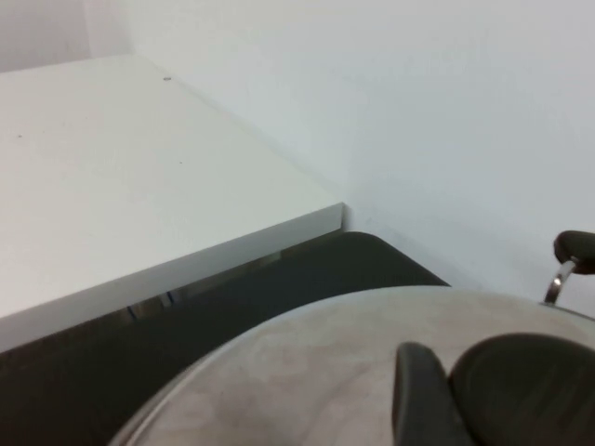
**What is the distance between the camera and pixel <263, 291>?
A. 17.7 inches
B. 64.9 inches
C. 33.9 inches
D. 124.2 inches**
A. 17.7 inches

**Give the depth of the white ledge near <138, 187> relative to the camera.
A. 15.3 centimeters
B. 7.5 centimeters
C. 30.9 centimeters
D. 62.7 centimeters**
D. 62.7 centimeters

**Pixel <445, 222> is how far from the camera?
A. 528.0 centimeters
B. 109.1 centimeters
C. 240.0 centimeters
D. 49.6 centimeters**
D. 49.6 centimeters

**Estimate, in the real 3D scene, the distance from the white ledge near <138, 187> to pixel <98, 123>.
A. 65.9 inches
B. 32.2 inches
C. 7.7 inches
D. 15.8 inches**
C. 7.7 inches

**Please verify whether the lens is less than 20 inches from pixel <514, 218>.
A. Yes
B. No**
A. Yes

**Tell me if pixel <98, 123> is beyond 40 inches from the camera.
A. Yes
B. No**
B. No

